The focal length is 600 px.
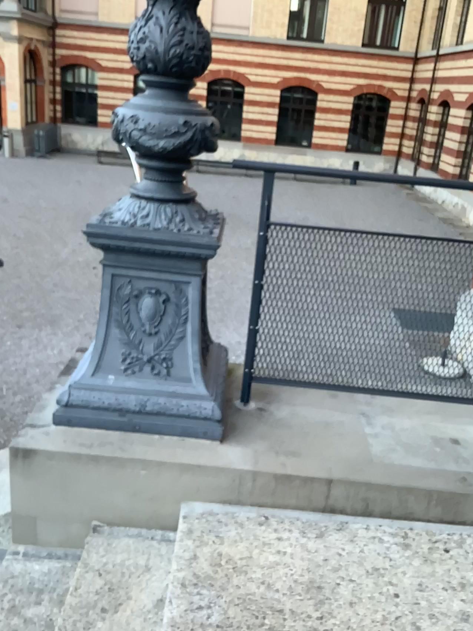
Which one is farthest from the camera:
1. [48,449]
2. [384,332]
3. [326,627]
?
[384,332]

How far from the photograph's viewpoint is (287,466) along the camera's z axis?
2.17 metres

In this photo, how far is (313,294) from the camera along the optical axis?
2.35m

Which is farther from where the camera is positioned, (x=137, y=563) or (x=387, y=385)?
(x=387, y=385)

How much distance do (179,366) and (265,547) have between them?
0.71 metres

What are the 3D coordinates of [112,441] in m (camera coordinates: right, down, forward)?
(-0.45, 0.46, 2.19)

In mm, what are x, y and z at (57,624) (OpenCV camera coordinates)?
(-541, 933, 1824)

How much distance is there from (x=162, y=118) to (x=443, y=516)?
1721mm

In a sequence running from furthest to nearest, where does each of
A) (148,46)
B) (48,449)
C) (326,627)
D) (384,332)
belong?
1. (384,332)
2. (48,449)
3. (148,46)
4. (326,627)

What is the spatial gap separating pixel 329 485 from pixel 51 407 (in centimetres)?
109

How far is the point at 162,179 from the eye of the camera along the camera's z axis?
6.96ft

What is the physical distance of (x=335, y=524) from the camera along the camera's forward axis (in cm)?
214

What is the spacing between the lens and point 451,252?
228 centimetres

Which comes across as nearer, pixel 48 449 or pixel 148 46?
pixel 148 46

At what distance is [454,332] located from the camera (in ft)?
7.85

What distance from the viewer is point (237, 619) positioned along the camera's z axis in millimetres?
1726

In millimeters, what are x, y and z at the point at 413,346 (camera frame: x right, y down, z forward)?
(715, 127, 2418)

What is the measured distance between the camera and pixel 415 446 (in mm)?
2373

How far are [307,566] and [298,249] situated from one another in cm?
112

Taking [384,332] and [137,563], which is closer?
[137,563]

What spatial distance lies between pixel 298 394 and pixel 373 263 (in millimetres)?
683

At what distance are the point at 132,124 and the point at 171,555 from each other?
1487mm

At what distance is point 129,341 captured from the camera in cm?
224
